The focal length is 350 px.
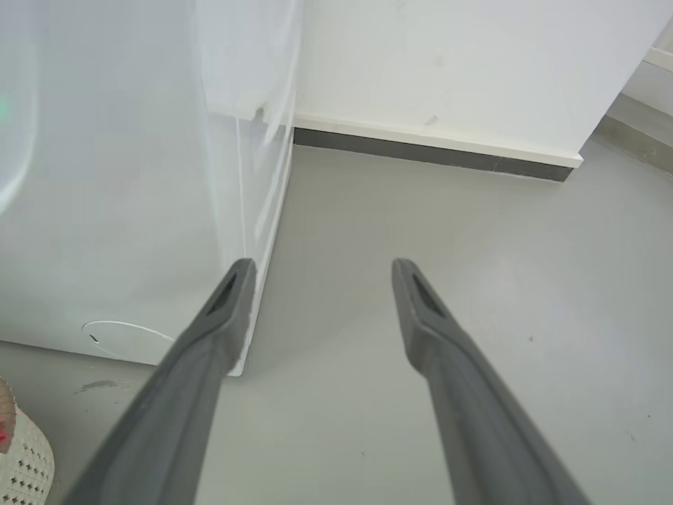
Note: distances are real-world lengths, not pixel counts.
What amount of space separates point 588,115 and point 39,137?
3.138ft

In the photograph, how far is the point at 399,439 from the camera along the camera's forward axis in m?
0.438

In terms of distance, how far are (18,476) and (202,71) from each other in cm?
36.2

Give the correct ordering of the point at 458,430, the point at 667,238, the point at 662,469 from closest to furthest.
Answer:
1. the point at 458,430
2. the point at 662,469
3. the point at 667,238

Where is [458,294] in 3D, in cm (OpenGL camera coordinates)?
(21.1, -7.3, -61.0)

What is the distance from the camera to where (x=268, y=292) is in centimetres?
56.2

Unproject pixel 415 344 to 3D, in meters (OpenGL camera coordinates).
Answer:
(0.020, -0.023, -0.090)

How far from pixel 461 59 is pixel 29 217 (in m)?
0.757

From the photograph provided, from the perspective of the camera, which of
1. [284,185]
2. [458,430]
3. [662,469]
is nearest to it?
[458,430]

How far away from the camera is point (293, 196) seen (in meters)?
0.734

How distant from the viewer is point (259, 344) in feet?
1.639

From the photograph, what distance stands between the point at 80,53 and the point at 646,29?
3.016ft

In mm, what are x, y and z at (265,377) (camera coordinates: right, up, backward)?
(-97, -170, -467)

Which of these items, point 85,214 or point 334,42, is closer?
point 85,214

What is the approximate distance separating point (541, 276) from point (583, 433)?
280mm

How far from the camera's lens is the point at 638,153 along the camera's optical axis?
3.464 feet

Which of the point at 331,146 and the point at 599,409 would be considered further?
the point at 331,146

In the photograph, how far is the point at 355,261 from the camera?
2.069 ft

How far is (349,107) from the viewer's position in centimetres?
79.4

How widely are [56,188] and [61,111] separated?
2.42 inches

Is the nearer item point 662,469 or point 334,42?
point 662,469

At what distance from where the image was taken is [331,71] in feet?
2.419

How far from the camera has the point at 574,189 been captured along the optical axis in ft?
2.884
